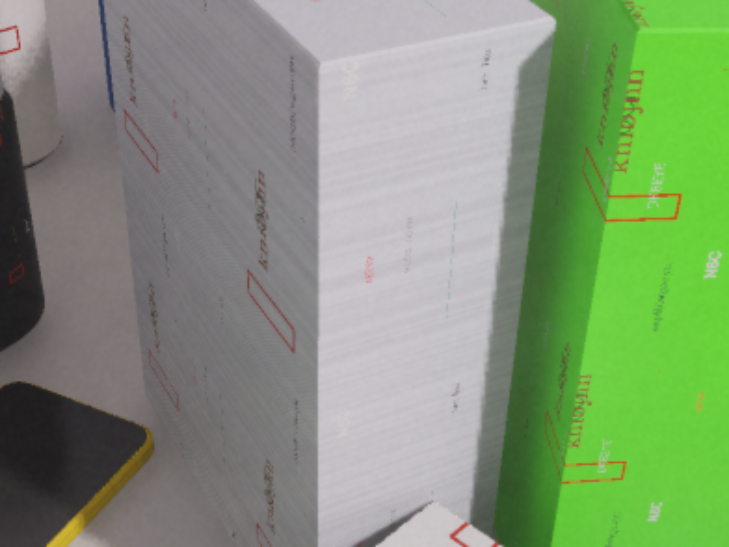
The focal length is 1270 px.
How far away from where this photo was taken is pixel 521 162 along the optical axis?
0.315m

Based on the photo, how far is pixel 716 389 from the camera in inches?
13.24

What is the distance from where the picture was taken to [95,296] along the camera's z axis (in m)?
0.558

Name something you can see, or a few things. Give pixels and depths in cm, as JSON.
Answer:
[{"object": "box", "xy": [320, 205], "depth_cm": 29.2}]

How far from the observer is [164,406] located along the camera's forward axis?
48.1 cm

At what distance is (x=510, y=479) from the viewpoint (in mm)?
420

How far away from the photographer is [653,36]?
0.274 metres
